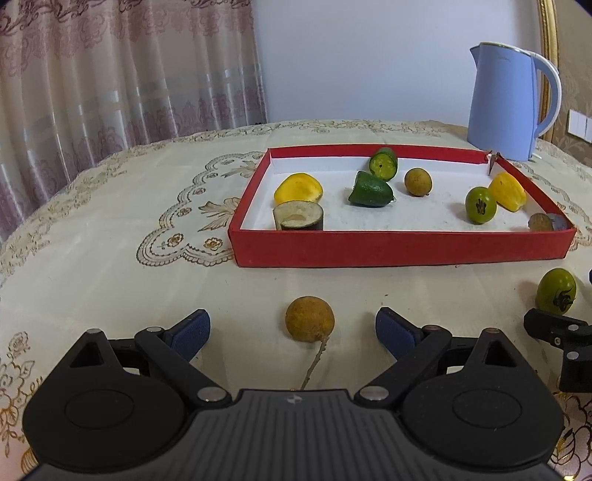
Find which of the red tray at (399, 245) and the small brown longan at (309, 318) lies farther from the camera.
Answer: The red tray.
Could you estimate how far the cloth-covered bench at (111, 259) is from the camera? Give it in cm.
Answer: Approximately 23.1cm.
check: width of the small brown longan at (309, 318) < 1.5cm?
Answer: No.
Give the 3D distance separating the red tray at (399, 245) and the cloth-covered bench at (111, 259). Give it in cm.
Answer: Approximately 25.7cm.
